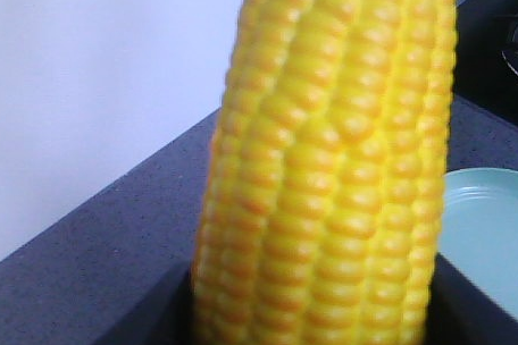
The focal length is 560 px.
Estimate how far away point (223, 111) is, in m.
0.10
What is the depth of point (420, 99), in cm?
9.8
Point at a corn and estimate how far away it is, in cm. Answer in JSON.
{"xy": [320, 225], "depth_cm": 9.1}
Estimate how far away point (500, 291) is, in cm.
49.0
